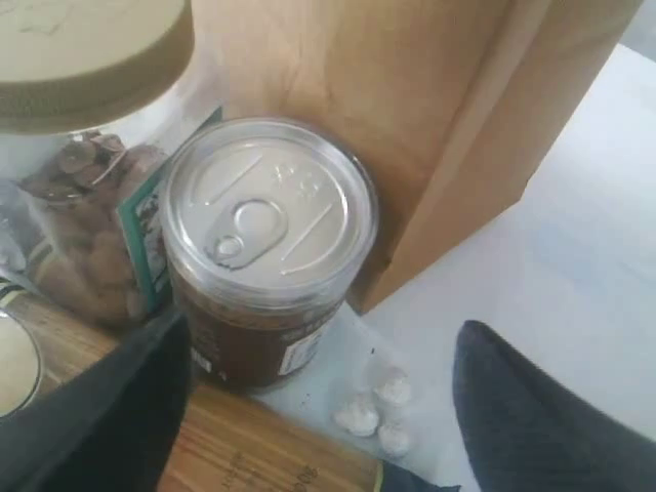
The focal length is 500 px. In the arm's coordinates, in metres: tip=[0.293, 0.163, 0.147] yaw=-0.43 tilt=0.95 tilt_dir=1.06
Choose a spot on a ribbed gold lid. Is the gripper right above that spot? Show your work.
Ribbed gold lid: at (83, 62)
Going straight down, the gripper lands at: (287, 448)
Gap right in the image ≈ -0.065 m
Gap up in the image ≈ 0.062 m
Image right, in the arm's axes = (cos(yaw), sin(yaw)) = (cos(-0.43), sin(-0.43)) = (0.909, -0.417)
Image up, in the arm's axes = (-sin(yaw), cos(yaw)) = (0.417, 0.909)
Move = gap right × image right + gap up × image up = -0.065 × (0.909, -0.417) + 0.062 × (0.417, 0.909) = (-0.033, 0.083) m
Target = tip + move = (0.293, 0.163) + (-0.033, 0.083) = (0.260, 0.246) m
Distance to move = √((-0.033)² + 0.083²) = 0.089 m
Lined up (within 0.02 m)? 0.089 ≥ 0.02, so no
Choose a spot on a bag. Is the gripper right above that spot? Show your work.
Bag: at (452, 94)
Going straight down, the gripper lands at: (287, 448)
Gap right in the image ≈ 0.038 m
Gap up in the image ≈ 0.083 m
Image right, in the arm's axes = (cos(yaw), sin(yaw)) = (cos(-0.43), sin(-0.43)) = (0.909, -0.417)
Image up, in the arm's axes = (-sin(yaw), cos(yaw)) = (0.417, 0.909)
Move = gap right × image right + gap up × image up = 0.038 × (0.909, -0.417) + 0.083 × (0.417, 0.909) = (0.069, 0.060) m
Target = tip + move = (0.293, 0.163) + (0.069, 0.060) = (0.362, 0.223) m
Distance to move = √(0.069² + 0.060²) = 0.091 m
Lined up (within 0.02 m)? 0.091 ≥ 0.02, so no
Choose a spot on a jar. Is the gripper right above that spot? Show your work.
Jar: at (270, 207)
Going straight down, the gripper lands at: (287, 448)
Gap right in the image ≈ -0.017 m
Gap up in the image ≈ 0.054 m
Image right, in the arm's axes = (cos(yaw), sin(yaw)) = (cos(-0.43), sin(-0.43)) = (0.909, -0.417)
Image up, in the arm's axes = (-sin(yaw), cos(yaw)) = (0.417, 0.909)
Move = gap right × image right + gap up × image up = -0.017 × (0.909, -0.417) + 0.054 × (0.417, 0.909) = (0.007, 0.056) m
Target = tip + move = (0.293, 0.163) + (0.007, 0.056) = (0.300, 0.219) m
Distance to move = √(0.007² + 0.056²) = 0.056 m
Lined up (within 0.02 m)? 0.056 ≥ 0.02, so no
